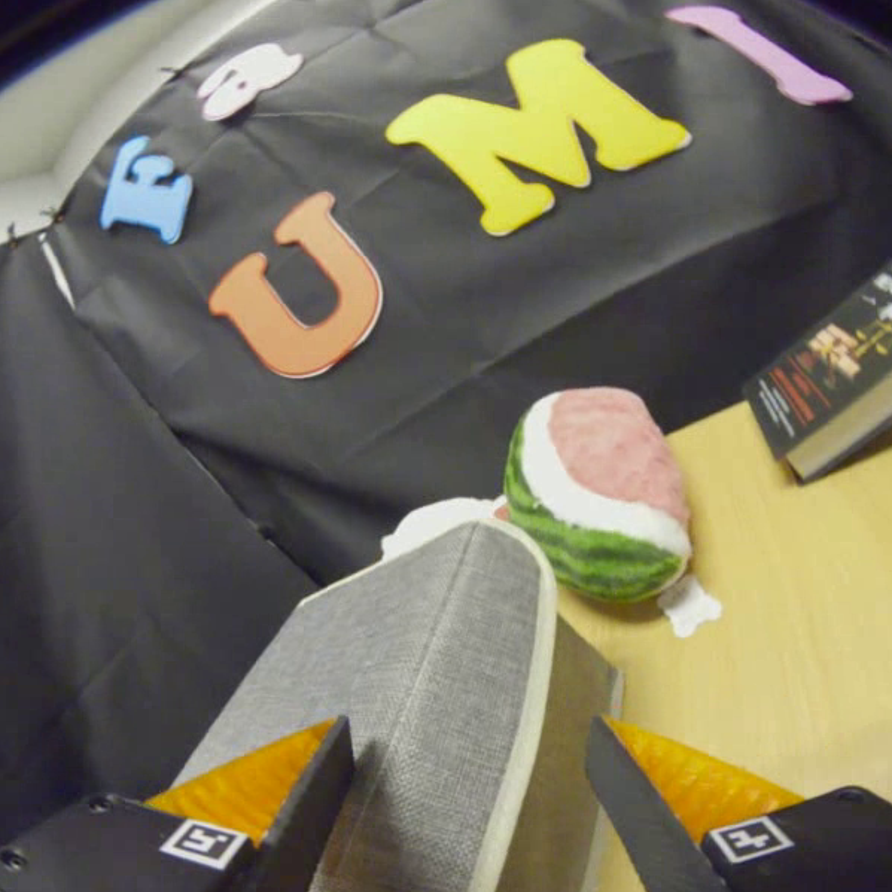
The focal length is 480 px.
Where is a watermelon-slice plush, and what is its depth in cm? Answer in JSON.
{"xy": [600, 492], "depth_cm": 33.5}
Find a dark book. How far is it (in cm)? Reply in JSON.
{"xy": [865, 367], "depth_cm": 28.8}
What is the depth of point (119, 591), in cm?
72.5
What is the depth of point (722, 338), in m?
0.565
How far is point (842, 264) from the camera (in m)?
0.433
